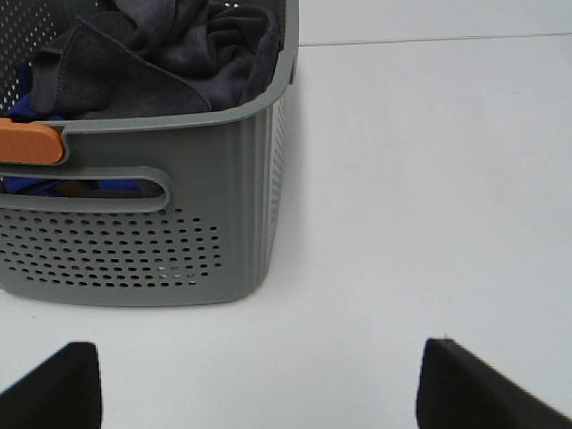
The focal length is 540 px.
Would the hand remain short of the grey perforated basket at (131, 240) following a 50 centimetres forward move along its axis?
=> no
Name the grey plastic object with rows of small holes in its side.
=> It is a basket.
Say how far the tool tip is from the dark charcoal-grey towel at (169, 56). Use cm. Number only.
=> 44
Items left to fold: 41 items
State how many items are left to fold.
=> There are 41 items left to fold.
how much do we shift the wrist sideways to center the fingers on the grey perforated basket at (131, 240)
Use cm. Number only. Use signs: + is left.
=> +8
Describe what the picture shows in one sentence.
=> A grey plastic basket with an orange handle, holding dark grey and blue fabric, sits on a plain white surface, with two dark gripper tips at the bottom edge.
